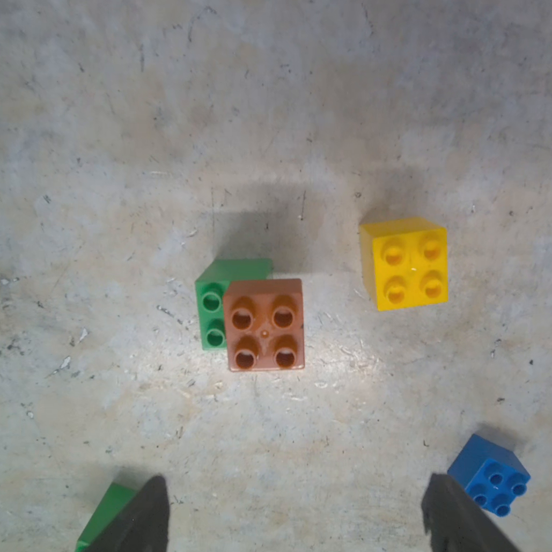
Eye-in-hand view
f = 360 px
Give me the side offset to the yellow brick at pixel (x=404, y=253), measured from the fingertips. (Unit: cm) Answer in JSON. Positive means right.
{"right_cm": 4.2}

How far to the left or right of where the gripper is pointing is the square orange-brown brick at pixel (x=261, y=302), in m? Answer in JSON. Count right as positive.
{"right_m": -0.018}

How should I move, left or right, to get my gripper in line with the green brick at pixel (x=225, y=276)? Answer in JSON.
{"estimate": "left"}

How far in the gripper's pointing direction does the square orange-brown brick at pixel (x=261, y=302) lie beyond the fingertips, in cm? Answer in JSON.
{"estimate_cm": 6.0}

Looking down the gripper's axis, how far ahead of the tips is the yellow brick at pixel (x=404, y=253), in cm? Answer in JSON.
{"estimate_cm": 8.0}

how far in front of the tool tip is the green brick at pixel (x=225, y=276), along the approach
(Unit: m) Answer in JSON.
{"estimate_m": 0.085}

